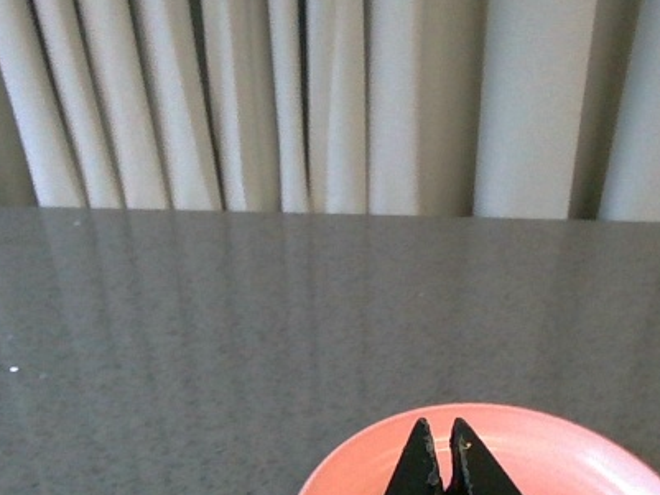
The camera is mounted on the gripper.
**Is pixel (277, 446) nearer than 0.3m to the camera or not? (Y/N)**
N

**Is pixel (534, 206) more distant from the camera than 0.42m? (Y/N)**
Y

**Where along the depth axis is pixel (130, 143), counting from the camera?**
~0.651m

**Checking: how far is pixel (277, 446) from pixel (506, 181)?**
~0.385m

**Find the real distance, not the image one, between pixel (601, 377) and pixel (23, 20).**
~0.562m

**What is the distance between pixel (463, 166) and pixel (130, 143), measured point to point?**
~0.329m

